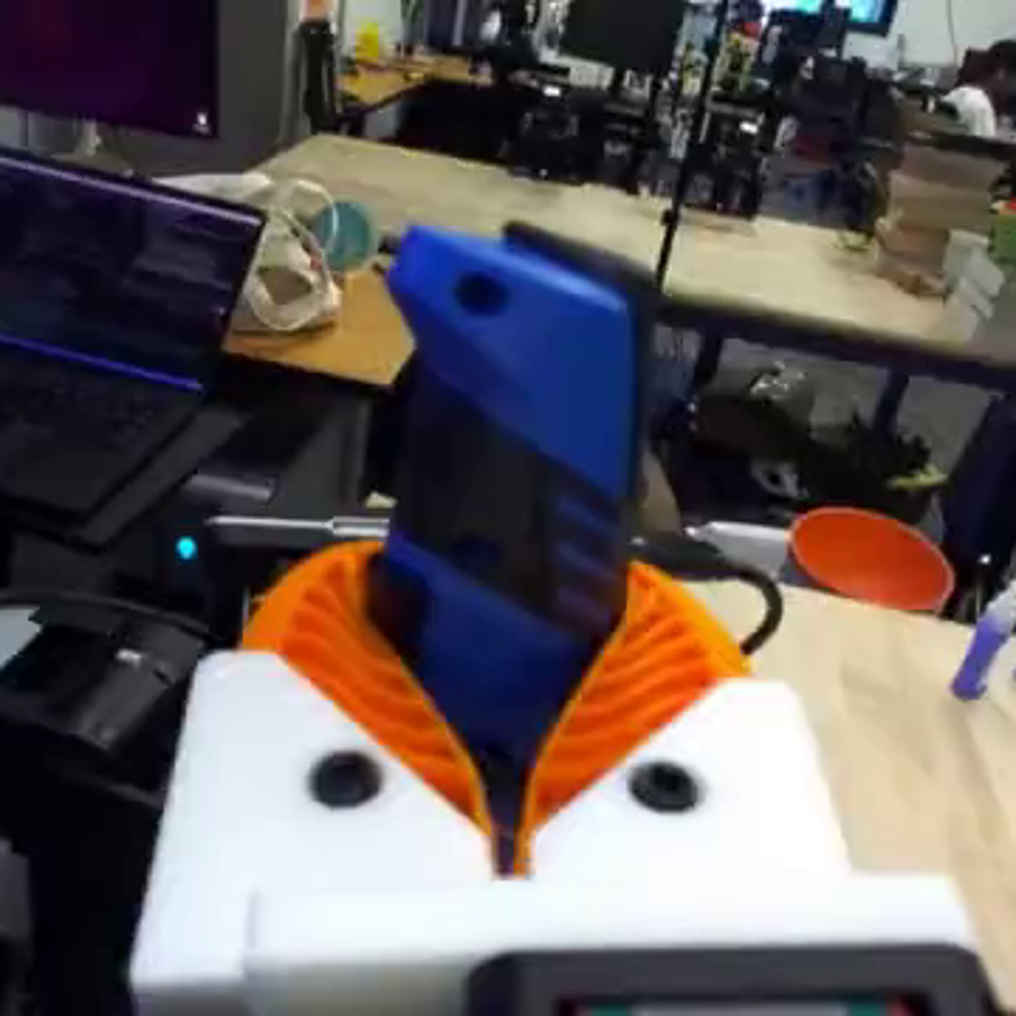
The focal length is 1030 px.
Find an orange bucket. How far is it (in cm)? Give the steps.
Pixel: (867, 554)
Edge pixels: (791, 531), (952, 585)
Apparent size = √((952 − 791)² + (585 − 531)²) = 170 px
Physical size ≈ 14.9 cm
Depth = focal length × physical size / apparent size = 1030 × 14.9 / 170 = 90.3 cm
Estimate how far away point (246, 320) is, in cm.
129.5
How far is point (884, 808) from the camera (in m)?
0.665
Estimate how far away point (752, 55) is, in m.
4.238
